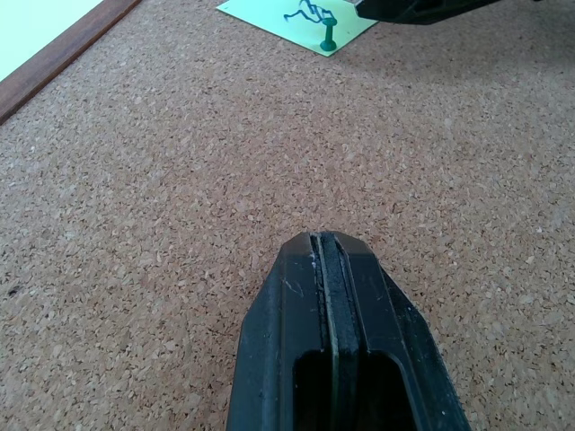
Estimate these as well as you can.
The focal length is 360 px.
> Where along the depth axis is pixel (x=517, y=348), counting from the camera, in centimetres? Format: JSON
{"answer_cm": 9.1}
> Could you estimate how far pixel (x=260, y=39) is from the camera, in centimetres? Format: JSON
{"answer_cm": 17.4}
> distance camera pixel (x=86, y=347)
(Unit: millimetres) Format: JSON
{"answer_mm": 93}
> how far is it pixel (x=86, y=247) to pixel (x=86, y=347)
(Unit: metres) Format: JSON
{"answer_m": 0.032}
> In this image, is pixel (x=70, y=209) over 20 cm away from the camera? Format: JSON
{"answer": false}
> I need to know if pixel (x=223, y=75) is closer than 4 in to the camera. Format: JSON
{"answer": false}
